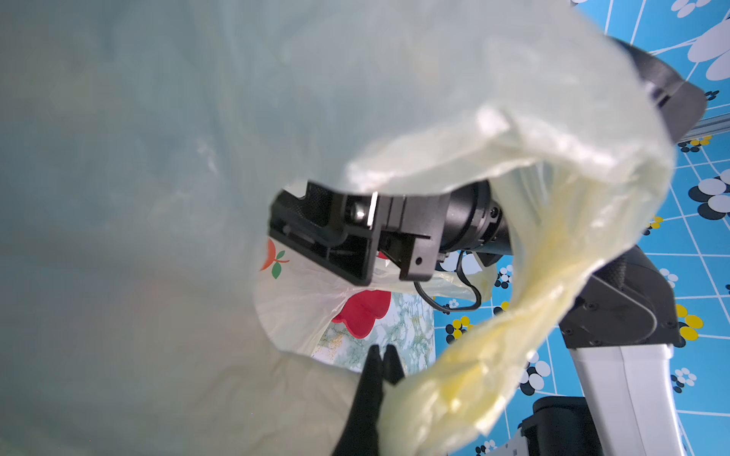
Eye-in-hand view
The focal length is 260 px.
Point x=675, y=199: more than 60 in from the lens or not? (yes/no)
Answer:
no
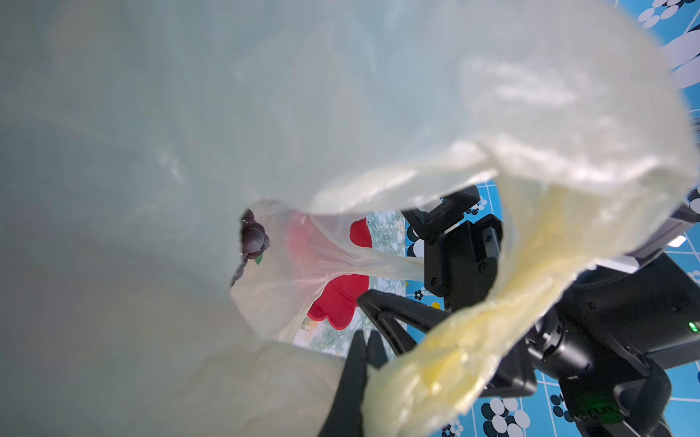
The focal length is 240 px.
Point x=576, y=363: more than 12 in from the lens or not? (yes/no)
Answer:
no
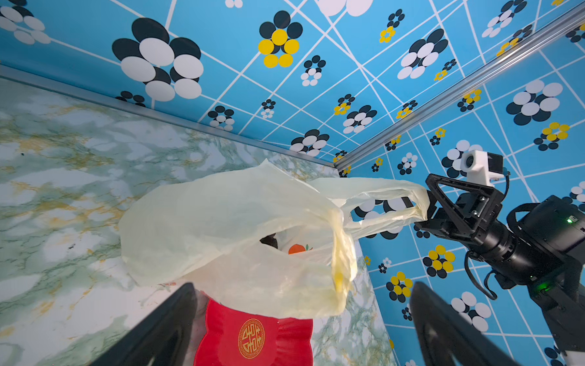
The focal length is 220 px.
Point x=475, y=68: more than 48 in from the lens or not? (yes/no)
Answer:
no
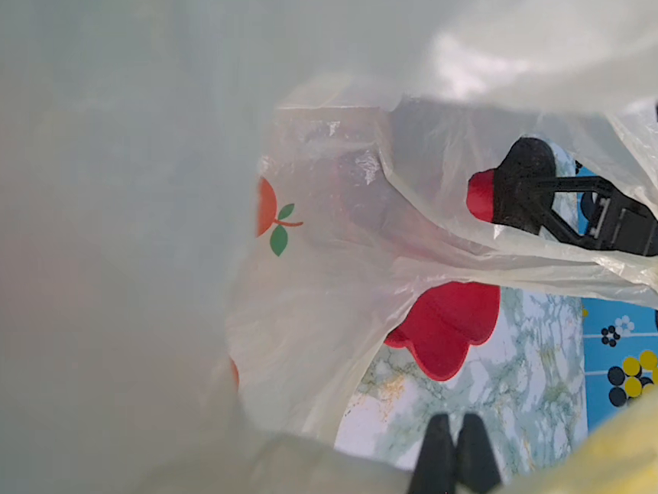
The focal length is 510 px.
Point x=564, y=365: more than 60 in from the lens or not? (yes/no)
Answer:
no
